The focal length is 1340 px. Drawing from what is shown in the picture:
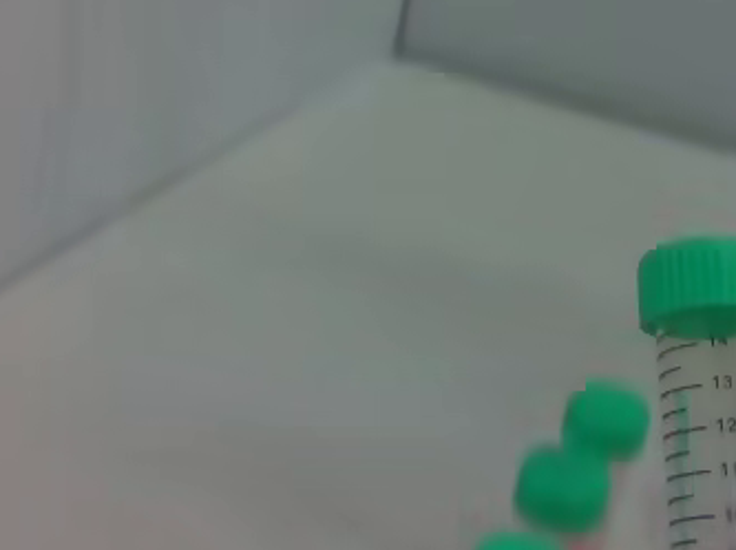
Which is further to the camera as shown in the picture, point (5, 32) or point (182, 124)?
point (182, 124)

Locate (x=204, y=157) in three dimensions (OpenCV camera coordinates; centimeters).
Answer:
(-8.3, -6.0, 68.7)

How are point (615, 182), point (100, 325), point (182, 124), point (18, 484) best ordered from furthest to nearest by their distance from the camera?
1. point (615, 182)
2. point (182, 124)
3. point (100, 325)
4. point (18, 484)

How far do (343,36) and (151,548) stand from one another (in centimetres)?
44.5

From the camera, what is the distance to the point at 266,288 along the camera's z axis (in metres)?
0.59

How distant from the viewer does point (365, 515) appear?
1.503 feet

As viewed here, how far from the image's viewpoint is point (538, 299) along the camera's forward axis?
24.26 inches

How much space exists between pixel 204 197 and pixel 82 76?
116 millimetres

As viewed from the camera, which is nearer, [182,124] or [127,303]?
[127,303]

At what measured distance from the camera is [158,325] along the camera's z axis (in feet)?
1.79

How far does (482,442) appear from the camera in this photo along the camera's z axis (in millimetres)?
508

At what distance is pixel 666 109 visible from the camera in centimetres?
84.6

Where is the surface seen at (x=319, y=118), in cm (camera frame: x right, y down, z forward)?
(-2.8, -9.1, 77.3)

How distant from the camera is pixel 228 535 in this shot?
44.0 centimetres

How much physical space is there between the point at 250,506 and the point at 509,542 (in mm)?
193

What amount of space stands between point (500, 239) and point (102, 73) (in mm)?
213

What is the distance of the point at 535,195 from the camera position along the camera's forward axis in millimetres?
723

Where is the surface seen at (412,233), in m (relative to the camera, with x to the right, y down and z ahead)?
(0.022, -0.021, 0.659)

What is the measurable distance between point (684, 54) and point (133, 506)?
0.52 metres

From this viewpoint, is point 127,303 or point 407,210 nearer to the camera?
point 127,303

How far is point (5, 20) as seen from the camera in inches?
19.50

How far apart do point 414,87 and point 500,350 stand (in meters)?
0.32

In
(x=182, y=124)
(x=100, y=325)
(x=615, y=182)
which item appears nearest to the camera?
(x=100, y=325)
